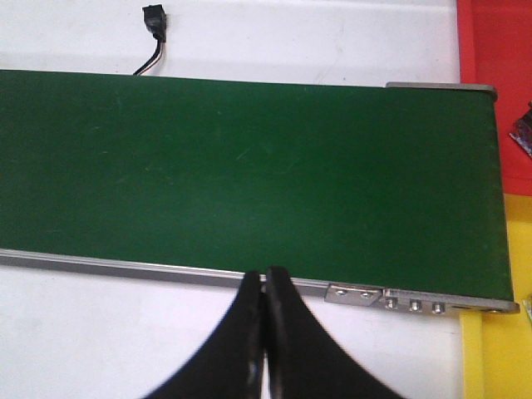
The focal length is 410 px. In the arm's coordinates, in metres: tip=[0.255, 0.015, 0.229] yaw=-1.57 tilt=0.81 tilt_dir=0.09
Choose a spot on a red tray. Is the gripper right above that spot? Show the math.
Red tray: pixel (494, 27)
Spot straight below the gripper: (296, 346)
Error right in the picture ~ 0.205 m
Error up in the picture ~ 0.295 m
Picture right, in the arm's axes = (cos(yaw), sin(yaw)) = (cos(-1.57), sin(-1.57)) = (0.001, -1.000)
Picture up, in the arm's axes = (-sin(yaw), cos(yaw)) = (1.000, 0.001)
Move = error right * picture right + error up * picture up = 0.205 * (0.001, -1.000) + 0.295 * (1.000, 0.001) = (0.295, -0.205) m
New position = tip + move = (0.255, 0.015) + (0.295, -0.205) = (0.550, -0.190) m
Length of the move = sqrt(0.295**2 + (-0.205)**2) = 0.359 m
Lined up (within 0.02 m)? 0.359 >= 0.02, so no
